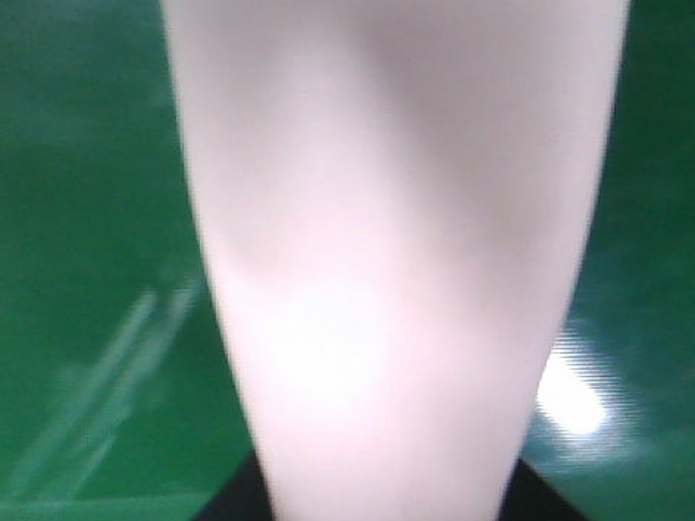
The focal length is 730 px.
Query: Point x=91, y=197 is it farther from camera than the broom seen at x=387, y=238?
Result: yes
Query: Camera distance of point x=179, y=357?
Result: 0.170 m
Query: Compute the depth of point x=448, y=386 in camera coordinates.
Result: 0.077 m
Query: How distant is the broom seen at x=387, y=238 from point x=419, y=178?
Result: 0.007 m
